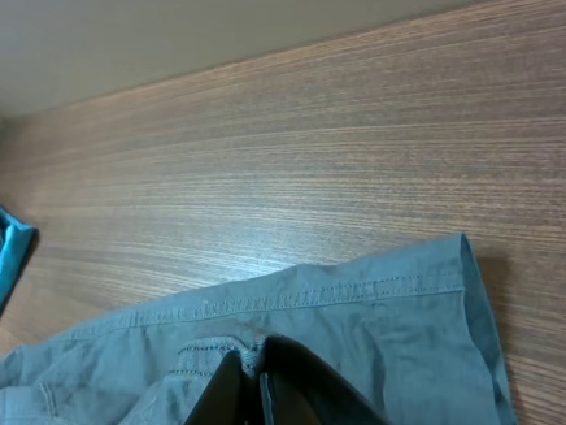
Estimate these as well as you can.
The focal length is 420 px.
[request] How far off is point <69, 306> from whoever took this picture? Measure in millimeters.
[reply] 415
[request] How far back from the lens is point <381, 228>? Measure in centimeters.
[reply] 26.8
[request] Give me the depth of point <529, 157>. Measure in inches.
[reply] 9.4
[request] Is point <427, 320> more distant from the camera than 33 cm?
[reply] nope
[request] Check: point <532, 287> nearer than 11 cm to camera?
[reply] nope
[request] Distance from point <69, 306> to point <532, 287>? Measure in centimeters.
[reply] 40.1
